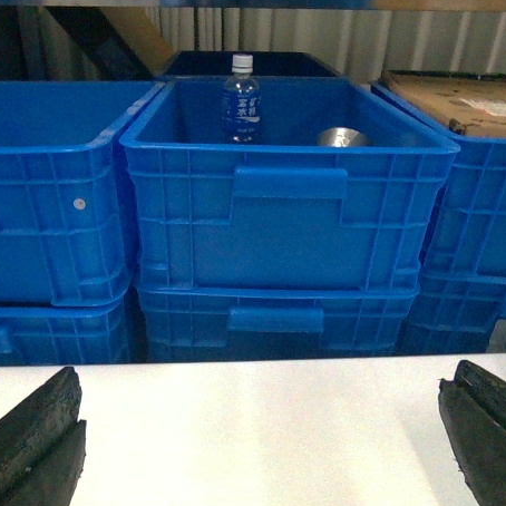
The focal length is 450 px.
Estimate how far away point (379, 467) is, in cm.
35.9
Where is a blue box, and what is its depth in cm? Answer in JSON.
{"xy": [288, 212], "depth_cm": 43.5}
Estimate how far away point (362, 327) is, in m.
0.51
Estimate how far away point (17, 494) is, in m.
0.07
